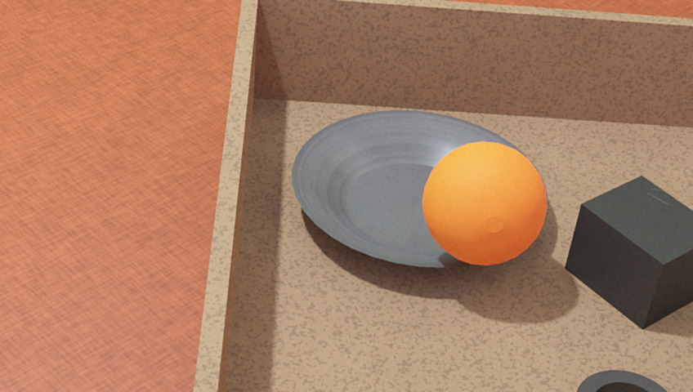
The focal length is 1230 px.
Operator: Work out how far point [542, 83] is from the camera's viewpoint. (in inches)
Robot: 29.7 inches
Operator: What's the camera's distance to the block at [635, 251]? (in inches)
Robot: 23.9 inches
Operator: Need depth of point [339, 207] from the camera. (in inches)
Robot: 26.4 inches
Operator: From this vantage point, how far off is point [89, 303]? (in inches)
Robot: 23.9 inches
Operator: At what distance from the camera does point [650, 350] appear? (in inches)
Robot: 24.1 inches
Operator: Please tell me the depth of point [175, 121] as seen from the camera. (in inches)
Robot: 29.0 inches
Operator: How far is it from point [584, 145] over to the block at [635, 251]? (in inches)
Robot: 6.0 inches
